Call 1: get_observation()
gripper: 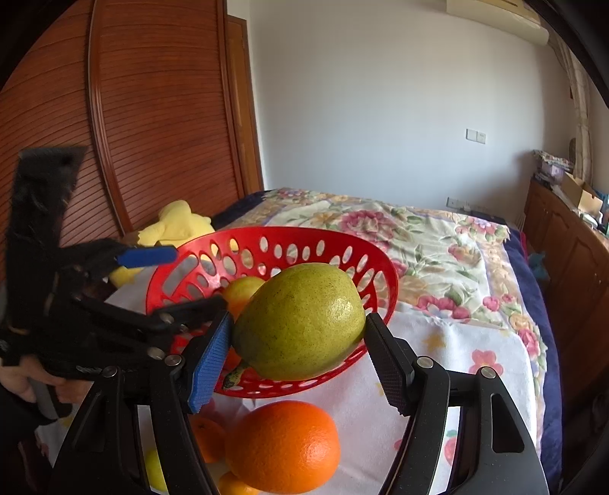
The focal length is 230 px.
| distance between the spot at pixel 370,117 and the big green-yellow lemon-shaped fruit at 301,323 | 194.1 centimeters |
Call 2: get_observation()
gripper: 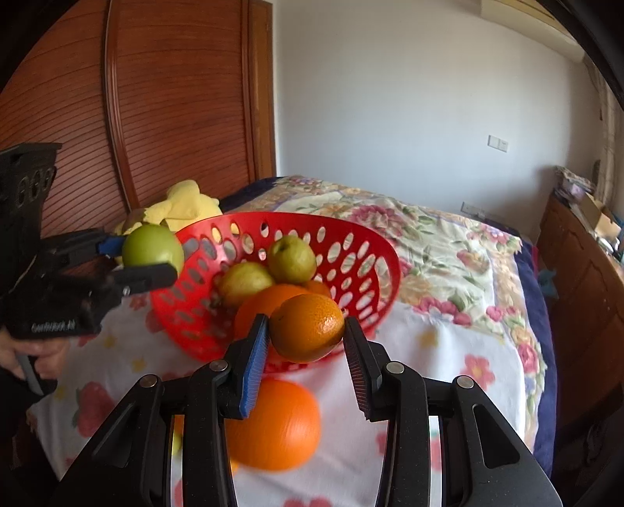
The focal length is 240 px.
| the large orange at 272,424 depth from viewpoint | 12.6 centimeters |
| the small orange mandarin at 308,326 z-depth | 10.6 centimeters |
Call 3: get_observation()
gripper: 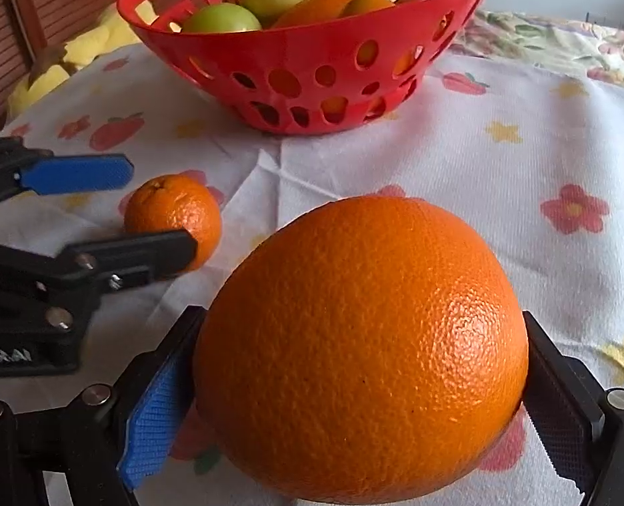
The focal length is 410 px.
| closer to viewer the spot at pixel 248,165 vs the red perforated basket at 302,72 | the red perforated basket at 302,72 |
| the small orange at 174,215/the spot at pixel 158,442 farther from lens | the small orange at 174,215 |
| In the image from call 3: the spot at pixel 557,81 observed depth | 25.3 centimeters |
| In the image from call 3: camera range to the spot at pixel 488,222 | 18.1 centimeters |
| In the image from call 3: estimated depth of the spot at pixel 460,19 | 17.0 centimeters |
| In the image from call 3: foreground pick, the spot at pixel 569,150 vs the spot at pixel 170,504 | the spot at pixel 170,504 |
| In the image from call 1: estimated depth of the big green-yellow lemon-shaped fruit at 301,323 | 9.2 centimeters |
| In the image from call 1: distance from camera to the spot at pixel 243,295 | 25.2 centimeters |
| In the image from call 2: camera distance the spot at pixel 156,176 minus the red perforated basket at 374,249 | 50.1 centimeters |
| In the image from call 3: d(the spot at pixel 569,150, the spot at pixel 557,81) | 9.4 centimeters |
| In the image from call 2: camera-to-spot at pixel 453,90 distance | 117.1 centimeters |
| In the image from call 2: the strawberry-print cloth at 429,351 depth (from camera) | 24.0 centimeters |
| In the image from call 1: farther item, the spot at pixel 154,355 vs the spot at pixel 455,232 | the spot at pixel 455,232 |
